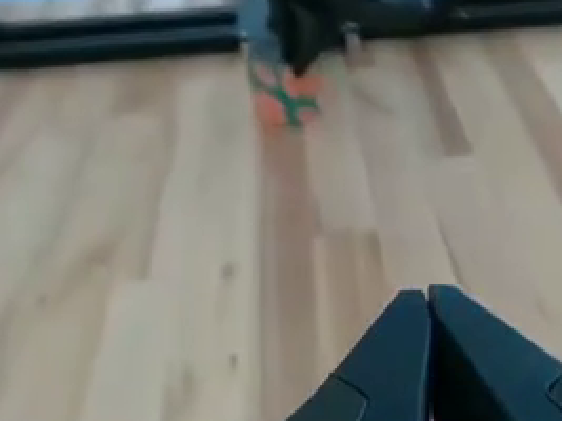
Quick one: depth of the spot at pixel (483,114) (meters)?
0.564 meters

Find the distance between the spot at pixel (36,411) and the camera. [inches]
15.1 inches

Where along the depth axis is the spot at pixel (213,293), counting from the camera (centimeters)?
43.7 centimeters

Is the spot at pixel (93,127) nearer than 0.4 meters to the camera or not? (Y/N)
N

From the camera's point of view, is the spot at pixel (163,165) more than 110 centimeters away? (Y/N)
N

